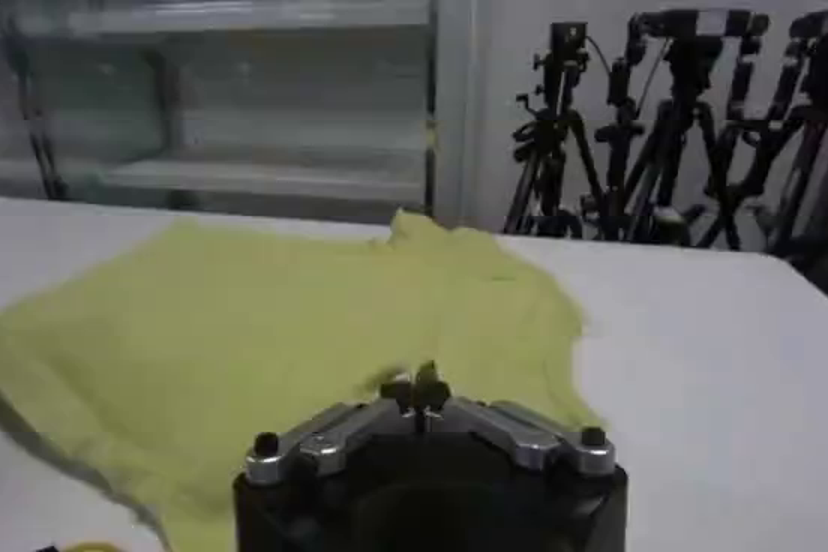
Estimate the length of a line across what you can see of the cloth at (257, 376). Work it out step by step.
Actual span: about 40.4 cm
Edge pixels: (19, 413), (580, 328)
Span in the image = sqrt((580 - 19)^2 + (413 - 328)^2) = 567 px
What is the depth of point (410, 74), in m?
1.360
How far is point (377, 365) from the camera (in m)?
0.375
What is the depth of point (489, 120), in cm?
149.2
